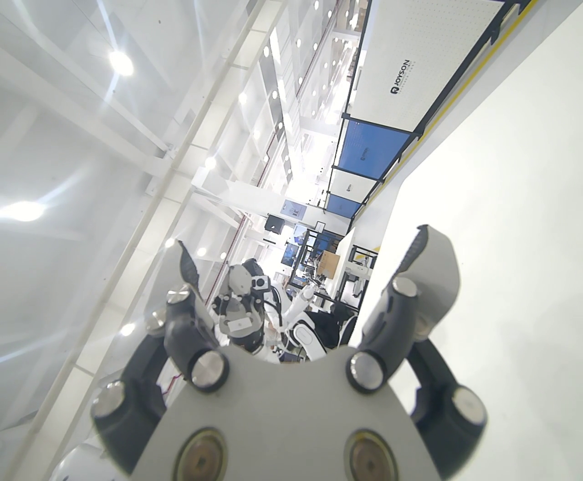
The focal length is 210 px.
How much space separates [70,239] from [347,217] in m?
5.046

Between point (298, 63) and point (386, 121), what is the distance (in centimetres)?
339.3

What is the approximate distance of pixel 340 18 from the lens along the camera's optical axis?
5058 mm

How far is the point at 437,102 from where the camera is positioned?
239.4 cm

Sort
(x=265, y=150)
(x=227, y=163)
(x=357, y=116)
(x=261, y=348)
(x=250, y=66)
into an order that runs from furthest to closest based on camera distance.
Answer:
(x=265, y=150), (x=227, y=163), (x=250, y=66), (x=357, y=116), (x=261, y=348)

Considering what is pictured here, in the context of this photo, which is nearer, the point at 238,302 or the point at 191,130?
the point at 238,302

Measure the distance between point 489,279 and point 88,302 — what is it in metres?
4.625

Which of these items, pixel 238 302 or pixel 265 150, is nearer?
pixel 238 302

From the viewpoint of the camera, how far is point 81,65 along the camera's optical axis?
2155mm

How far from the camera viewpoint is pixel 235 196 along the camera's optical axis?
400.3cm

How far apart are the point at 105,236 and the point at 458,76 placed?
4901mm

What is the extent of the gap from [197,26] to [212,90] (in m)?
0.804

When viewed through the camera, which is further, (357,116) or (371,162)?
(371,162)

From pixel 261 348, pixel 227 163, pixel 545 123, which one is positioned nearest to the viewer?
pixel 545 123

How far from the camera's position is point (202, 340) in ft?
0.222

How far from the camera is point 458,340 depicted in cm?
24.3

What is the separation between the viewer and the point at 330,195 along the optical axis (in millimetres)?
5044

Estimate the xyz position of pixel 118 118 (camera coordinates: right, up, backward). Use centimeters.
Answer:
(-243.1, 138.4, -262.0)

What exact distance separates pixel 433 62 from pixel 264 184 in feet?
13.947

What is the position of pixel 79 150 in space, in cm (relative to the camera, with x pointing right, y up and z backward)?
(-270.0, 88.6, -239.8)

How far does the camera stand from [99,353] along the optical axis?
291.6cm

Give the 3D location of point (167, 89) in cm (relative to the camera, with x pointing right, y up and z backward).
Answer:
(-205.3, 201.3, -299.7)

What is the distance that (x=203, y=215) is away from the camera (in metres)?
4.195
